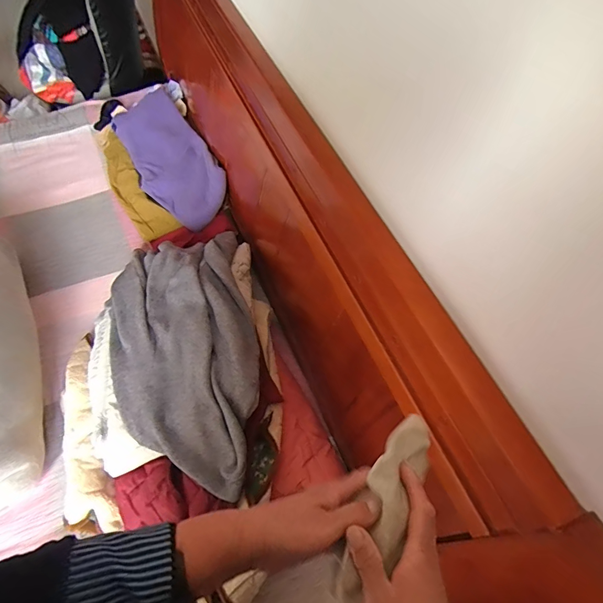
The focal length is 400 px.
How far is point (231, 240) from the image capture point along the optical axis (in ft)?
3.247

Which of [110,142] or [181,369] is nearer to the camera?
[181,369]

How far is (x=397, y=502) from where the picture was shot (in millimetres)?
346

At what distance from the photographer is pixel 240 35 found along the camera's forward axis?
29.75 inches

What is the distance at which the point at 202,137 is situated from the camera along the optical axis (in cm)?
118.4

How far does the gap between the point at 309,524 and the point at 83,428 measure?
0.632m

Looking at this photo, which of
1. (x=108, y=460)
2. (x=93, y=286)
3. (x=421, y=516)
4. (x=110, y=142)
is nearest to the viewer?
(x=421, y=516)

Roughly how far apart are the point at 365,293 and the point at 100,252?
0.799 m

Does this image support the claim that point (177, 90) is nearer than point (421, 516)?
No

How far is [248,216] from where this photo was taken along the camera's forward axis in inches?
38.80

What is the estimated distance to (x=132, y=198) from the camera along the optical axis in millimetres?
1124

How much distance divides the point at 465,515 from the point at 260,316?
0.526 m

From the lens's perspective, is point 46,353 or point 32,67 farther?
point 32,67

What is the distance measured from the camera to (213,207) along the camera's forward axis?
3.581 ft

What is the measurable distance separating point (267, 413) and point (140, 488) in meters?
0.260

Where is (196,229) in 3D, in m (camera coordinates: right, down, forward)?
(-0.282, -0.195, 1.085)

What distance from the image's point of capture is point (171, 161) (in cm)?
113.4

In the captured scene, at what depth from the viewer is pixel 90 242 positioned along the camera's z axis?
1081 millimetres

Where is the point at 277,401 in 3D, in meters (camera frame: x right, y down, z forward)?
(-0.047, 0.194, 0.778)

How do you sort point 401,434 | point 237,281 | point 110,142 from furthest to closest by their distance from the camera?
point 110,142 → point 237,281 → point 401,434

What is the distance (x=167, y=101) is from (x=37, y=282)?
0.621m

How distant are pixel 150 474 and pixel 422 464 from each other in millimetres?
537

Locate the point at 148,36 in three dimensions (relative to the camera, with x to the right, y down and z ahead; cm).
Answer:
(-82.0, -141.9, 215.8)
